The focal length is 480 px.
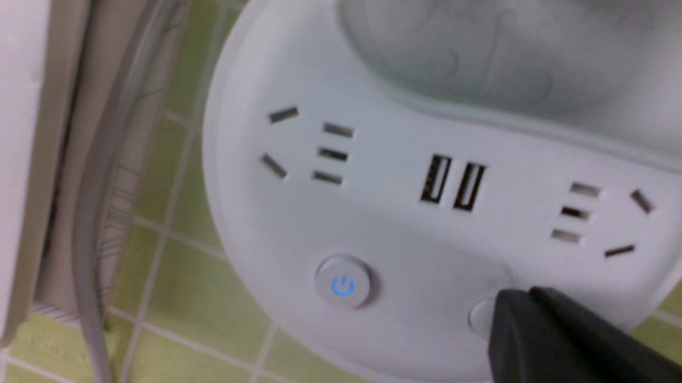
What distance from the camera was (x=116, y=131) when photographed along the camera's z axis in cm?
15.2

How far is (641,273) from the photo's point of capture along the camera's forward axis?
128 millimetres

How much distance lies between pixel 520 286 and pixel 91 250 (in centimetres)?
13.5

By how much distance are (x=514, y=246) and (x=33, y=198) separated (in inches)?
5.12

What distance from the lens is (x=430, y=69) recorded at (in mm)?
116

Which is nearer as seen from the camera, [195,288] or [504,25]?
[504,25]

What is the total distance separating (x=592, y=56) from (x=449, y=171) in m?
0.042

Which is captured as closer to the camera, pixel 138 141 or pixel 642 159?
pixel 642 159

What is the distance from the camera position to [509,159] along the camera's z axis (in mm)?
121

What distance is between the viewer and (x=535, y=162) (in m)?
0.120

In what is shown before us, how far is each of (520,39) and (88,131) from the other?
12.7 cm

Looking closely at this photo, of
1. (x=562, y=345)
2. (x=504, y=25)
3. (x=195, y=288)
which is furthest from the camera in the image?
(x=195, y=288)

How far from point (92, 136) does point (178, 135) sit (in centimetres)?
2.5

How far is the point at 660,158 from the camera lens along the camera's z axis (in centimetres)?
11.8

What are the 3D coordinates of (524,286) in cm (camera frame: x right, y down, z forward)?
(4.7, 2.3, 13.1)

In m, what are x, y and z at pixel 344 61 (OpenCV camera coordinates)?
(-0.002, -0.033, 0.116)

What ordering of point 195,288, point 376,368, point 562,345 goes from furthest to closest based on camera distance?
point 195,288, point 376,368, point 562,345

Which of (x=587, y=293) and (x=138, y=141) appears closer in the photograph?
(x=587, y=293)

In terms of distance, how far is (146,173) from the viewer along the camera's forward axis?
0.534 feet

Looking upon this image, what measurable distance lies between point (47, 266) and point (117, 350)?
0.140ft

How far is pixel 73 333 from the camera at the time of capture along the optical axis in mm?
186

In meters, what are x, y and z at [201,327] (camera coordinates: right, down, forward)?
(-0.055, 0.047, 0.179)

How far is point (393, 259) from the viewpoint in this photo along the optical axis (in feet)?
0.432
